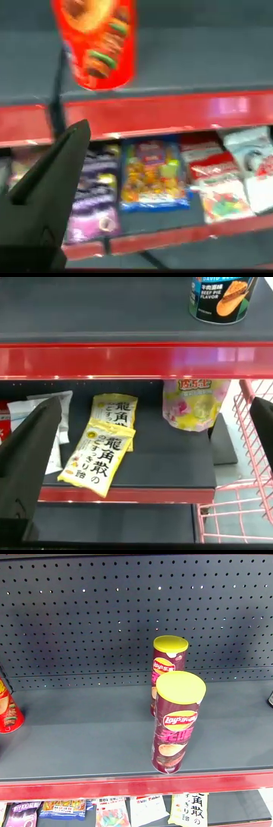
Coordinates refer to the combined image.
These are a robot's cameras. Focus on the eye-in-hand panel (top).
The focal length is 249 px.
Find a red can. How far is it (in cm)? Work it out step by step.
Position in the image: (97, 38)
Opposite edges: (67, 45), (135, 45)
Size in pixels = 135 - 67 = 68 px
Physical size: about 6.0 cm
Depth = focal length * physical size / size in pixels = 249 * 6.0 / 68 = 22.0 cm
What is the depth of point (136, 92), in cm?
24.6
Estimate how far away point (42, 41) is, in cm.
30.0
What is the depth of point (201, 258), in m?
0.909
